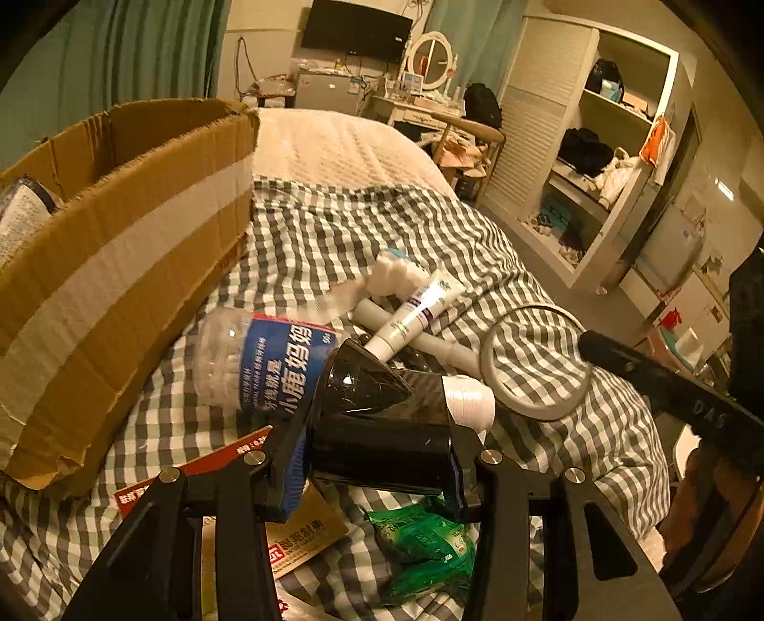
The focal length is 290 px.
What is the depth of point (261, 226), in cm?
29.2
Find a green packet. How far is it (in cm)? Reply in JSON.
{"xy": [436, 548], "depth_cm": 11.8}
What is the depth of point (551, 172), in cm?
172.5
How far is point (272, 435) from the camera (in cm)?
8.8
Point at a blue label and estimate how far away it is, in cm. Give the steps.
Pixel: (285, 354)
Edges: (278, 408), (294, 322)
Span in pixels = √((294 − 278)² + (408 − 322)²) = 87 px
Physical span ≈ 4.9 cm
Distance from the camera = focal length × physical span ÷ span in pixels = 290 × 4.9 ÷ 87 = 16.3 cm
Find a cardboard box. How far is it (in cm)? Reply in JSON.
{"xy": [152, 179], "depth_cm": 10.0}
